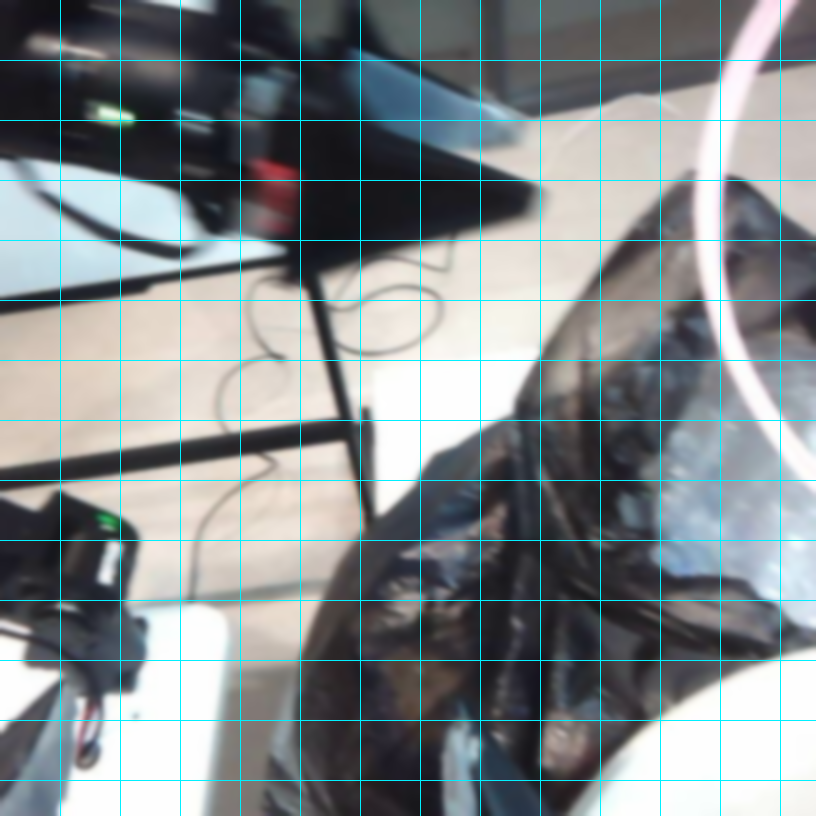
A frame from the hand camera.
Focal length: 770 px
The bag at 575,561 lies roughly 23.4 centimetres from the fingertips.
